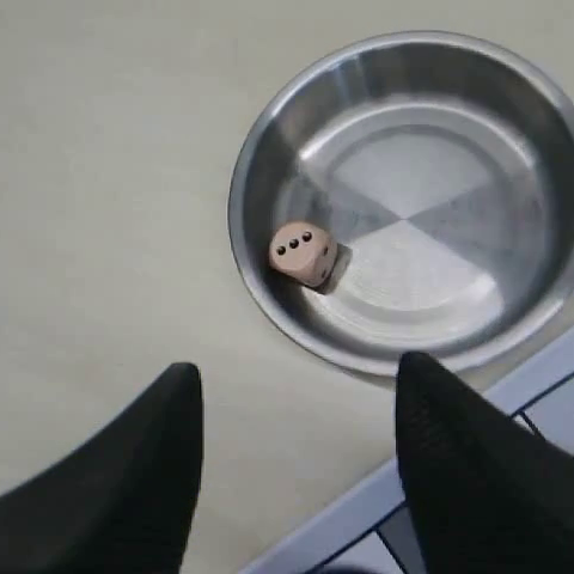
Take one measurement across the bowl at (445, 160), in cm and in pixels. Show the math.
Physical size ≈ 16.7 cm
Opposite edges: (414, 32), (414, 348)
Size in the image = 348 − 32 = 316 px
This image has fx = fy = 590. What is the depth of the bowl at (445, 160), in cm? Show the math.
Distance = focal length × physical size ÷ size in the image = 590 × 16.7 ÷ 316 = 31.2 cm
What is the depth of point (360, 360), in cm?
27.6
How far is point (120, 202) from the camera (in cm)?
38.9
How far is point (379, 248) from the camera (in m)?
0.330
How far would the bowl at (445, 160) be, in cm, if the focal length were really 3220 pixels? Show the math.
Distance = focal length × physical size ÷ size in the image = 3220 × 16.7 ÷ 316 = 170.2 cm
